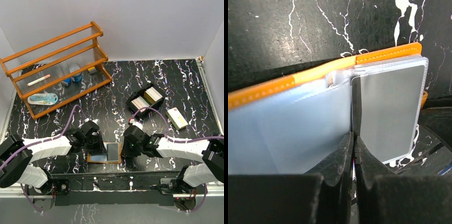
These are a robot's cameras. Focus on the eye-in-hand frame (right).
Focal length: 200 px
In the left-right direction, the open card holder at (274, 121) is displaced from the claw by 1.6 inches left.
